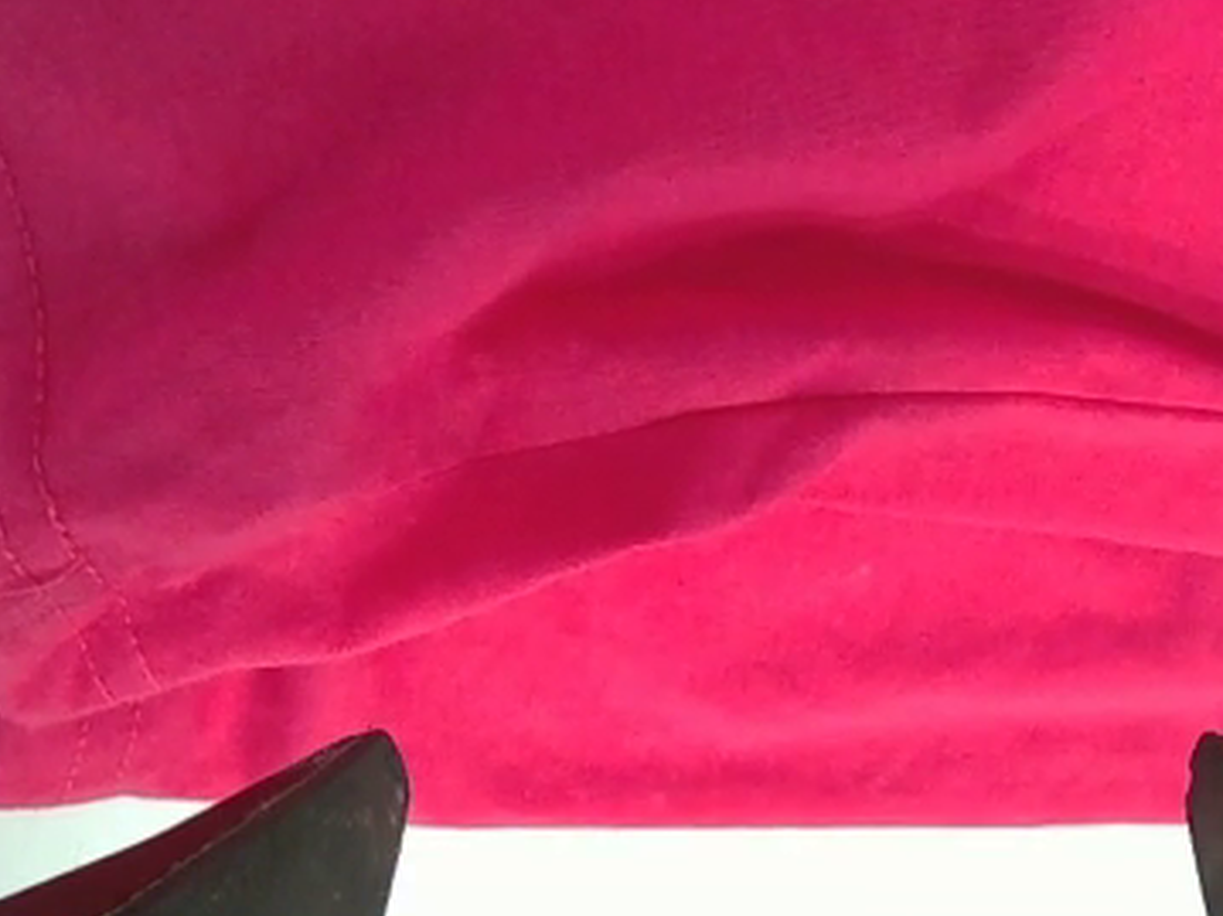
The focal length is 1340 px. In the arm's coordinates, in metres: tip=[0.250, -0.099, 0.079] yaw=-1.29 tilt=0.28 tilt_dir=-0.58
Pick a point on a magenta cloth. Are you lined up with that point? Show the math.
Magenta cloth: at (666, 294)
Going straight down, the gripper lands at: (730, 545)
Gap right in the image ≈ -0.004 m
Gap up in the image ≈ 0.031 m
Image right, in the arm's axes = (cos(yaw), sin(yaw)) = (cos(-1.29), sin(-1.29)) = (0.277, -0.961)
Image up, in the arm's axes = (-sin(yaw), cos(yaw)) = (0.961, 0.277)
Move = gap right × image right + gap up × image up = -0.004 × (0.277, -0.961) + 0.031 × (0.961, 0.277) = (0.029, 0.012) m
Goal = tip + move = (0.250, -0.099) + (0.029, 0.012) = (0.279, -0.087) m
Length of the move = √(0.029² + 0.012²) = 0.031 m
Lined up (within 0.02 m)? 0.031 ≥ 0.02, so no
